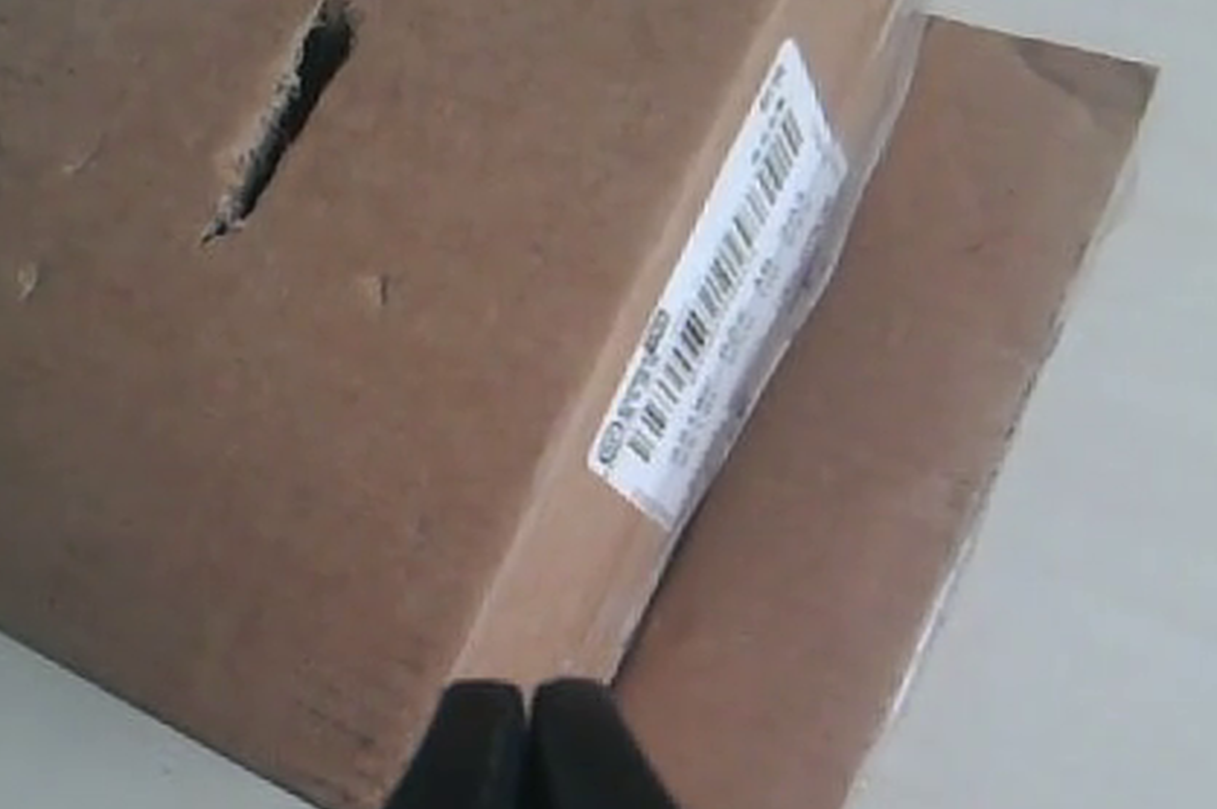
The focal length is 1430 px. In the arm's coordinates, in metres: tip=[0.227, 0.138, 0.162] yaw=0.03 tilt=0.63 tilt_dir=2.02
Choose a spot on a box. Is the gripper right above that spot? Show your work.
Box: pixel (295, 336)
Going straight down, the gripper lands at: (756, 732)
Offset right in the picture ≈ -0.059 m
Offset up in the picture ≈ 0.062 m
Picture right, in the arm's axes = (cos(yaw), sin(yaw)) = (cos(0.03), sin(0.03)) = (1.000, 0.030)
Picture up, in the arm's axes = (-sin(yaw), cos(yaw)) = (-0.030, 1.000)
Move = offset right × picture right + offset up × picture up = -0.059 × (1.000, 0.030) + 0.062 × (-0.030, 1.000) = (-0.061, 0.060) m
New position = tip + move = (0.227, 0.138) + (-0.061, 0.060) = (0.166, 0.198) m
Length of the move = √((-0.061)² + 0.060²) = 0.086 m
Lined up (within 0.02 m)? 0.086 ≥ 0.02, so no
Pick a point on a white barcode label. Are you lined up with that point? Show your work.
White barcode label: pixel (746, 254)
Going straight down, the gripper lands at: (756, 732)
Offset right in the picture ≈ 0.007 m
Offset up in the picture ≈ 0.082 m
Picture right, in the arm's axes = (cos(yaw), sin(yaw)) = (cos(0.03), sin(0.03)) = (1.000, 0.030)
Picture up, in the arm's axes = (-sin(yaw), cos(yaw)) = (-0.030, 1.000)
Move = offset right × picture right + offset up × picture up = 0.007 × (1.000, 0.030) + 0.082 × (-0.030, 1.000) = (0.005, 0.082) m
New position = tip + move = (0.227, 0.138) + (0.005, 0.082) = (0.232, 0.220) m
Length of the move = √(0.005² + 0.082²) = 0.082 m
Lined up (within 0.02 m)? 0.082 ≥ 0.02, so no
